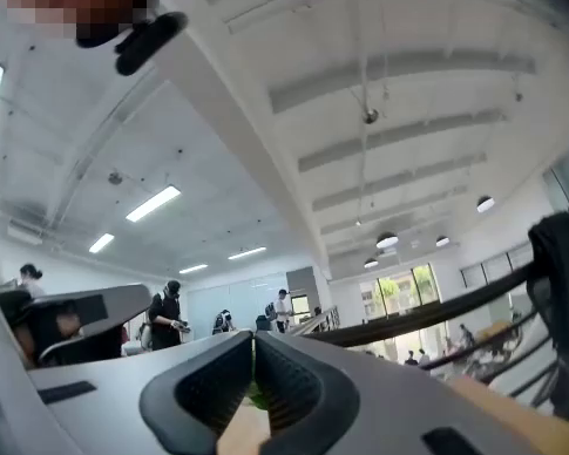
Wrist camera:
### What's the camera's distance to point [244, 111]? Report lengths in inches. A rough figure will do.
Point [244, 111] sits about 37 in away.

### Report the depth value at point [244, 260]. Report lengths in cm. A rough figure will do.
Point [244, 260] sits about 660 cm away.

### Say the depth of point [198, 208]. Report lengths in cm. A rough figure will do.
It's about 412 cm away.

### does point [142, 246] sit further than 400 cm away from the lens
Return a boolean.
true

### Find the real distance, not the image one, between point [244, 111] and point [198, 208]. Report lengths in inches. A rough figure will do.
Estimated: 146 in.

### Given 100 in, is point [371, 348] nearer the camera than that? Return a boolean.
false

